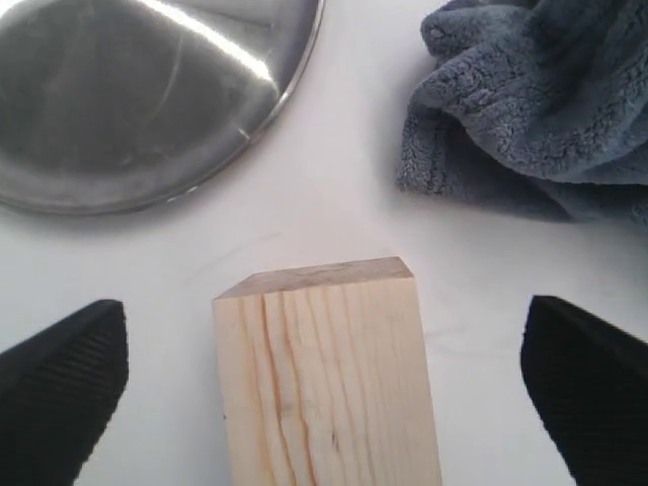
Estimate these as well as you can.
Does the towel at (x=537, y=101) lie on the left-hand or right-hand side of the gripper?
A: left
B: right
B
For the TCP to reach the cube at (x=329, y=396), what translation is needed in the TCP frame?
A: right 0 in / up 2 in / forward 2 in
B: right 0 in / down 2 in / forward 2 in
B
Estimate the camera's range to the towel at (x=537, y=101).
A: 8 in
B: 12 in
A
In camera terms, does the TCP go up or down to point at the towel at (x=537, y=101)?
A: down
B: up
B
